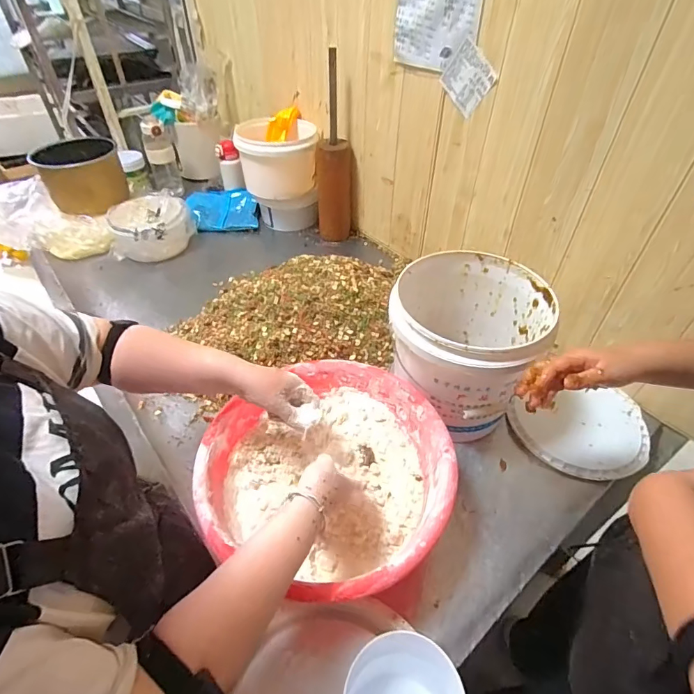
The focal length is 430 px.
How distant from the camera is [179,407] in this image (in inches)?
33.54

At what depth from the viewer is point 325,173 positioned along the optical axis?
117.5cm

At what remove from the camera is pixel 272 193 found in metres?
1.263

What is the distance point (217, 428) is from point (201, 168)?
118.8 centimetres

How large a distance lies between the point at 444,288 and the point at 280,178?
0.685 metres

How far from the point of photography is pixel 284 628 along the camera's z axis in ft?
1.838

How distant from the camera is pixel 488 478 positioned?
2.443 feet

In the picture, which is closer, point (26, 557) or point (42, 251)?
point (26, 557)

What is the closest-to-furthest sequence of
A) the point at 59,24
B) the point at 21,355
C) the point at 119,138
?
the point at 21,355 < the point at 59,24 < the point at 119,138

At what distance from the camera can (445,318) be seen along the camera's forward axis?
87.4 centimetres

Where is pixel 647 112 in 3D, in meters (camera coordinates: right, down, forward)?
(0.438, -0.341, 0.619)

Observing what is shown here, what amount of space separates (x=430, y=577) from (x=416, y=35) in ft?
3.233

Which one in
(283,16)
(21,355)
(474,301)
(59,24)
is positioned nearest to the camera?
(21,355)

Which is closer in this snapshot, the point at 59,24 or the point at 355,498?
the point at 355,498

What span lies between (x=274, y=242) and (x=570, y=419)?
937 millimetres

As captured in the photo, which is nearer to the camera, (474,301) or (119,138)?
(474,301)

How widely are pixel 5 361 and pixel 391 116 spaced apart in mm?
907

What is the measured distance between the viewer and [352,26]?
0.953 meters

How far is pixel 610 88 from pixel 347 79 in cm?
61.7

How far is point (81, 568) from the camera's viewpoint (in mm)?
352

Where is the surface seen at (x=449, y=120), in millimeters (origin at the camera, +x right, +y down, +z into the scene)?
(212, -467, 875)

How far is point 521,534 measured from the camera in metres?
0.672

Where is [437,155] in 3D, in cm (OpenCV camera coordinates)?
(20.0, -42.5, 94.2)
